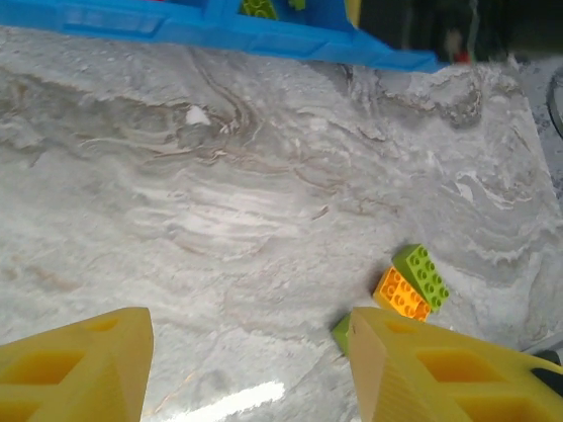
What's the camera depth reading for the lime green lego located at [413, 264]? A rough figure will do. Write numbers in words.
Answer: Thirty-nine centimetres.
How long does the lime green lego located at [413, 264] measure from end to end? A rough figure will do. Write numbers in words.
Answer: Seven centimetres.
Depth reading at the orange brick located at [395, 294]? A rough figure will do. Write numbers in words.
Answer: Thirty-eight centimetres.
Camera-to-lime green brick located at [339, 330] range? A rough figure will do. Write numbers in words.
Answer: Thirty-five centimetres.
